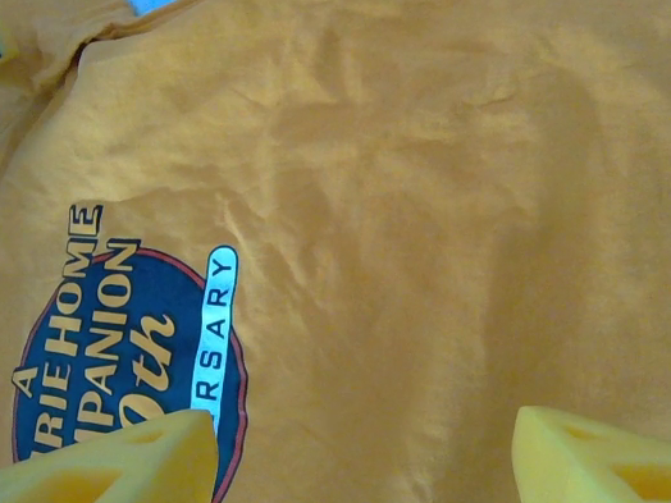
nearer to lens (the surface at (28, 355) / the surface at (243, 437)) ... the surface at (243, 437)
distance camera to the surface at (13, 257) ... 31.9 cm
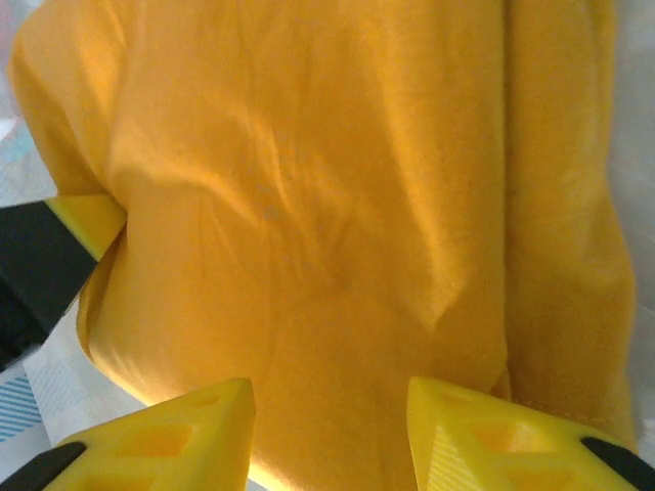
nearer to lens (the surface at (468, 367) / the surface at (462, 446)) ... the surface at (462, 446)
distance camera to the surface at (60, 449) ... 6.2 cm
